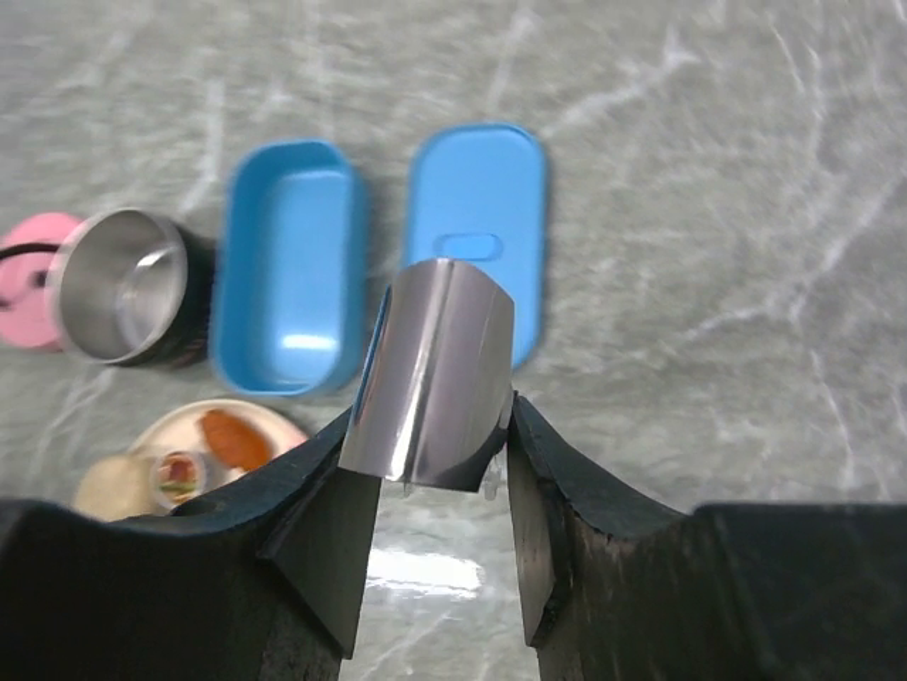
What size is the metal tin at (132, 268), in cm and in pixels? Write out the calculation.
Physical span: about 11.9 cm
Endpoints: (130, 365), (134, 209)
Apparent span = sqrt((134 - 130)^2 + (365 - 209)^2) = 156 px
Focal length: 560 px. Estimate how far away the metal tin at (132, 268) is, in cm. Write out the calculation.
Depth = focal length * physical span / apparent span = 560 * 11.9 / 156 = 42.7 cm
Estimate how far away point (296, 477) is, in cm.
8.9
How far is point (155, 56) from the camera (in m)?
0.518
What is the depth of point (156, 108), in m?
0.507
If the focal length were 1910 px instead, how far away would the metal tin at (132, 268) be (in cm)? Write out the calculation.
Depth = focal length * physical span / apparent span = 1910 * 11.9 / 156 = 145.7 cm
